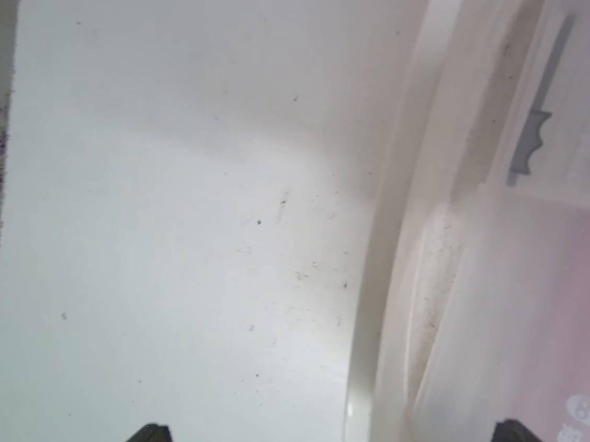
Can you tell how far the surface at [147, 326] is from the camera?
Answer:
approximately 22.7 cm
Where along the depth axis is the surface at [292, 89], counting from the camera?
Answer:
approximately 18.5 cm
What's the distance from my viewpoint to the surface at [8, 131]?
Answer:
approximately 24.8 cm
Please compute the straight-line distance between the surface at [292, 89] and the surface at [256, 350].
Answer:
approximately 13.7 cm
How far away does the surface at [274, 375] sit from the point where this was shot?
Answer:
approximately 20.1 cm
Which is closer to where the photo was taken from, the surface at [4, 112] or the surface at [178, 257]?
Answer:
the surface at [178, 257]
